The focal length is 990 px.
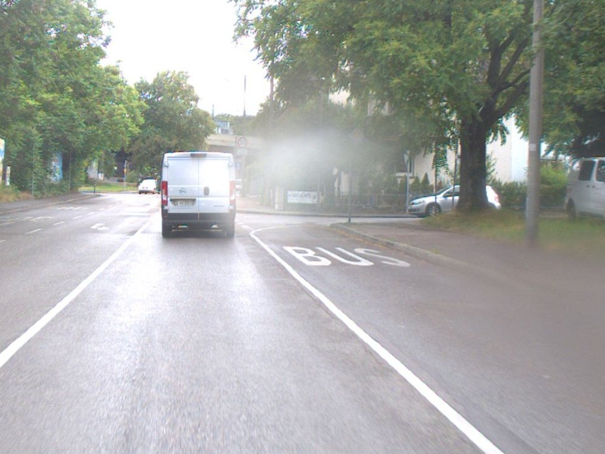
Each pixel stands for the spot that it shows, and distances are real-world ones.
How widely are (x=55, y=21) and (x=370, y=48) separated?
39.1 ft

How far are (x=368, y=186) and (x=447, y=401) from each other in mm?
42618

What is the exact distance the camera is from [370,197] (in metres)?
49.6

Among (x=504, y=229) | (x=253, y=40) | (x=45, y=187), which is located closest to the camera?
(x=504, y=229)

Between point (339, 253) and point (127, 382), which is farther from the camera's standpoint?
point (339, 253)

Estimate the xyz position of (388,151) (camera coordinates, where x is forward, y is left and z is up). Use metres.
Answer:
(34.66, -2.95, 2.49)

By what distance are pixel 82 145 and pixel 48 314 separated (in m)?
63.2

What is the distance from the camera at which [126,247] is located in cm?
2282

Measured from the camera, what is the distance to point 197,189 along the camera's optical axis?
26.0m

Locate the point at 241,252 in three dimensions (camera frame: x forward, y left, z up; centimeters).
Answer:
(2129, 131, -53)

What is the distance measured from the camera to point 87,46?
44.1 metres

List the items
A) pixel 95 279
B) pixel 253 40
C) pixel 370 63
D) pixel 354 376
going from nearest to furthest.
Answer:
pixel 354 376, pixel 95 279, pixel 370 63, pixel 253 40

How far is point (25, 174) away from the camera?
193 feet

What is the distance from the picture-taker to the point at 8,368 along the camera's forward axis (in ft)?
26.4

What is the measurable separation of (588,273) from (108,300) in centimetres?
787

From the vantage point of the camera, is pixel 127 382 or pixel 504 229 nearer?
pixel 127 382

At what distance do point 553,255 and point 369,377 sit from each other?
12711mm

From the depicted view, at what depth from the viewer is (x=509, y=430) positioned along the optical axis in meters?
6.55

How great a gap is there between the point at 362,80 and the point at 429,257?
13.2 meters

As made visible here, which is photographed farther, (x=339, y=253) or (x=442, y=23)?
(x=442, y=23)

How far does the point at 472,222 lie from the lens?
31.3 metres

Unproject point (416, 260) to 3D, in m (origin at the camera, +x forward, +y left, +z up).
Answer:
(20.19, -2.28, -0.64)

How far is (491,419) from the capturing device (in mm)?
6822
